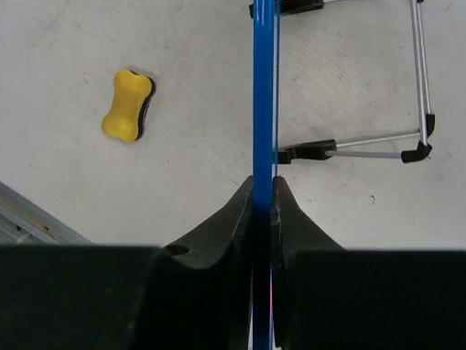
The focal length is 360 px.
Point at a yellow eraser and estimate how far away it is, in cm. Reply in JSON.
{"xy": [127, 105], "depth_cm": 36.9}
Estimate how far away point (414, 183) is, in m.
0.387
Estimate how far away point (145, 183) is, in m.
0.399
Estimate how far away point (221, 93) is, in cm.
38.2
